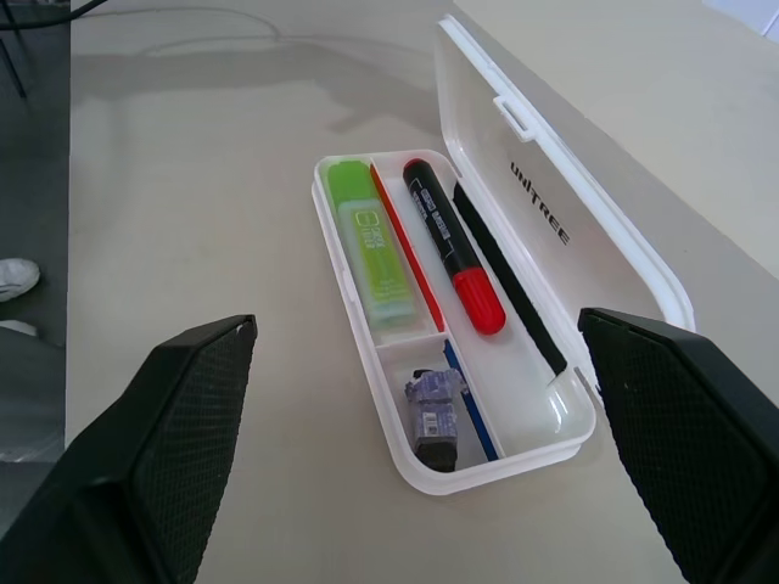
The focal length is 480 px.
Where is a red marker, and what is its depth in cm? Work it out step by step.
Position in the image: (466, 273)
Opposite edges: (439, 253), (468, 239)
Size in pixels = sqrt((468 - 439)**2 + (253 - 239)**2) = 32 px
True size ~ 1.8 cm
Distance from the camera = focal length * true size / size in pixels = 480 * 1.8 / 32 = 27.0 cm
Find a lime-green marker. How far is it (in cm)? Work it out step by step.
Position in the image: (374, 260)
Opposite edges: (346, 251), (391, 236)
Size in pixels = sqrt((391 - 346)**2 + (251 - 236)**2) = 47 px
True size ~ 2.6 cm
Distance from the camera = focal length * true size / size in pixels = 480 * 2.6 / 47 = 26.6 cm
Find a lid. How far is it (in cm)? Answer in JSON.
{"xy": [694, 426], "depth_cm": 6.6}
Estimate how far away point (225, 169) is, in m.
0.30
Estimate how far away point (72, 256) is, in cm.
24.8
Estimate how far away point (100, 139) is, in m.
0.31
